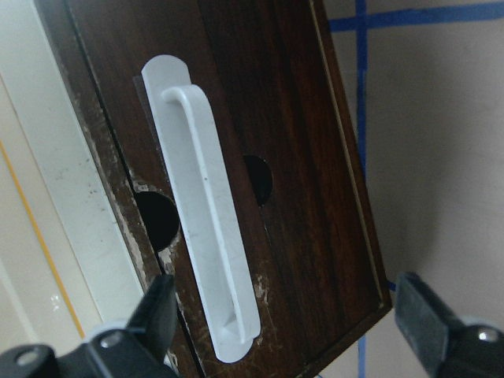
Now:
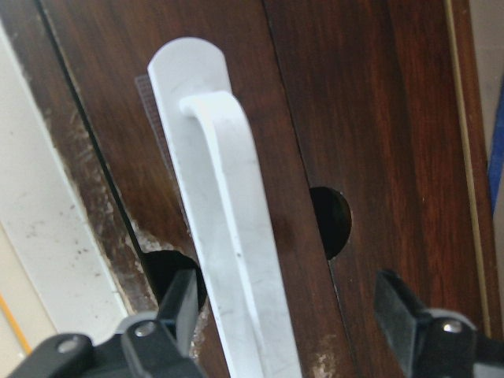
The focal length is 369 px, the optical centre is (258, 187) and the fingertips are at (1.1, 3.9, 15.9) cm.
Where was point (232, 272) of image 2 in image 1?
[198, 204]
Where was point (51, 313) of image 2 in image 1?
[70, 236]
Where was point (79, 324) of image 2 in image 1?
[89, 245]
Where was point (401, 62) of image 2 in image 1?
[295, 79]
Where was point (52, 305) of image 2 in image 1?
[71, 230]
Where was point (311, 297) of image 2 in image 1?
[249, 232]
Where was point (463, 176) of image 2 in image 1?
[342, 153]
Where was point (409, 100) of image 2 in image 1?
[303, 103]
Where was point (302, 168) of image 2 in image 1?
[238, 141]
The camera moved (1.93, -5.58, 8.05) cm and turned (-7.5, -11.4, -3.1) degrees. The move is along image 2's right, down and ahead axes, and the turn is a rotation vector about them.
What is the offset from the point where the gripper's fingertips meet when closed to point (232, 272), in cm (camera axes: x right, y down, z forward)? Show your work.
Match in image 1: (198, 204)
Lens distortion: small
Corrected for the turn = (198, 204) rotated by (7.5, 11.4, 3.1) degrees = (272, 154)
Shift in y = 154 − 272 = -118 px
Pixels from centre = 154 − 187 = -33 px
Depth = (focal length × move down − pixels from centre × move ahead) / shift = (369 × (-5.58) − (-33) × 8.05) / (-118) = (-2059.02 − (-265.65)) / (-118) = -1793.37 / (-118) = 15.2 cm
Right of the camera = (x − centre x) × depth / focal length = (232 − 258) × 15.2 / 369 = -1.1 cm
Down from the camera = (y − centre y) × depth / focal length = (272 − 187) × 15.2 / 369 = 3.5 cm
From the fingertips = (right, down, depth) − fingertips = (-1.1, 3.5, 15.2) − (1.1, 3.9, 15.9) = (-2.2, -0.4, -0.7) cm
Would closing now pinch that exact spot? maybe
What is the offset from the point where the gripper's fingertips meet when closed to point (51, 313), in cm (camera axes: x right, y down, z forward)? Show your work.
Match in image 1: (70, 236)
Lens distortion: small
Corrected for the turn = (70, 236) rotated by (7.5, 11.4, 3.1) degrees = (155, 178)
Shift in y = 178 − 313 = -135 px
Pixels from centre = 178 − 187 = -9 px
Depth = (focal length × move down − pixels from centre × move ahead) / shift = (369 × (-5.58) − (-9) × 8.05) / (-135) = (-2059.02 − (-72.45)) / (-135) = -1986.57 / (-135) = 14.7 cm
Right of the camera = (x − centre x) × depth / focal length = (51 − 258) × 14.7 / 369 = -8.2 cm
Down from the camera = (y − centre y) × depth / focal length = (313 − 187) × 14.7 / 369 = 5.0 cm
From the fingertips = (right, down, depth) − fingertips = (-8.2, 5.0, 14.7) − (1.1, 3.9, 15.9) = (-9.3, 1.1, -1.2) cm
Would closing now pinch that exact spot? no
